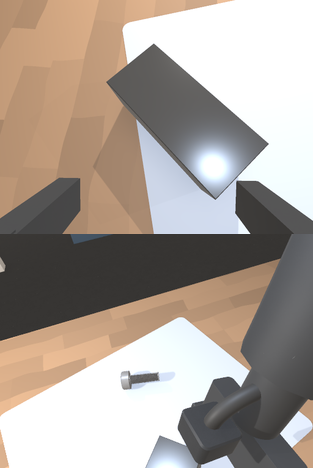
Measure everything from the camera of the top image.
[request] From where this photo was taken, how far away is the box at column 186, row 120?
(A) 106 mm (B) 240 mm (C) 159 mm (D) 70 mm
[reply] C
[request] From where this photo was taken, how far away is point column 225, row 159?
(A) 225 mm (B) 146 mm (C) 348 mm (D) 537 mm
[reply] B
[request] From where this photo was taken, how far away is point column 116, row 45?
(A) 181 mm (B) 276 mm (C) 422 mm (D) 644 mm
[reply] B
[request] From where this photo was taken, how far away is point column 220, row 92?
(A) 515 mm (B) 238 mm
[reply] B
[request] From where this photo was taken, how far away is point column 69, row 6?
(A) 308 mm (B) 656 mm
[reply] A
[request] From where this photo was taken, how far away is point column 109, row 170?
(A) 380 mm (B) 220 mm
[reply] B
